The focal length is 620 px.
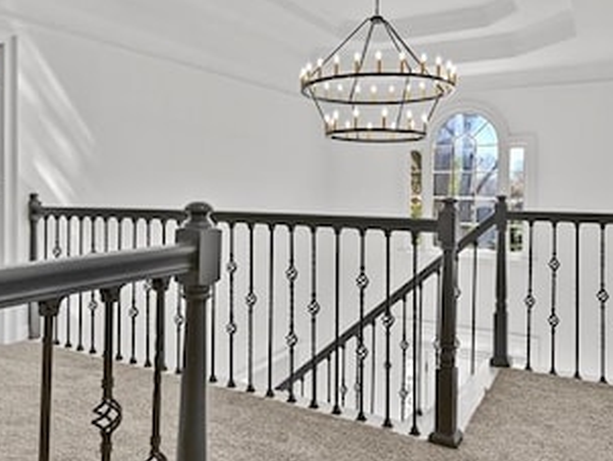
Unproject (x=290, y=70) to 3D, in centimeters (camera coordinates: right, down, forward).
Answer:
(-18, -175, 661)

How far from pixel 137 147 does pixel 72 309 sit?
1.34m

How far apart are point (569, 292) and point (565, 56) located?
8.15ft

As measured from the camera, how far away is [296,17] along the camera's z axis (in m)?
5.43

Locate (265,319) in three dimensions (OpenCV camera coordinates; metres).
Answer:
(-0.42, 0.90, 6.47)

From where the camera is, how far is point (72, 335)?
462 centimetres

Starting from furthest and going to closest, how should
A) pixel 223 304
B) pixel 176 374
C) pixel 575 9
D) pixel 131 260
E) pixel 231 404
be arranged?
pixel 223 304 > pixel 575 9 > pixel 176 374 > pixel 231 404 > pixel 131 260

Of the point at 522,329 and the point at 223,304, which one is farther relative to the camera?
the point at 522,329

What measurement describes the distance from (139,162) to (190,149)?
2.11ft

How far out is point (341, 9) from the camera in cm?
549

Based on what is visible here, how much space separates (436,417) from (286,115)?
486 centimetres

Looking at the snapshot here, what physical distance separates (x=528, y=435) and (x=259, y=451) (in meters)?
1.15

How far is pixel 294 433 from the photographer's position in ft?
9.01

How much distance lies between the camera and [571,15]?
16.1 feet

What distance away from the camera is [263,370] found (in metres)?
6.38

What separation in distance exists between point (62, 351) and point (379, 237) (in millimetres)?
4752

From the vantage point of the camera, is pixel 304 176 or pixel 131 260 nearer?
pixel 131 260

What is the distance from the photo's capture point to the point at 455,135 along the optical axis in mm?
7258

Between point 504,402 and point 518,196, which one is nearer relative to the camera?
point 504,402

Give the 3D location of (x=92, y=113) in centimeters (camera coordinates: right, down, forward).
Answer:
(-160, -88, 453)

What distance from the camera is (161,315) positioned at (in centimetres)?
150

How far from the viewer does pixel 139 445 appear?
264 centimetres

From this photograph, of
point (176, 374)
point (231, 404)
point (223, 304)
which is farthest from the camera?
point (223, 304)
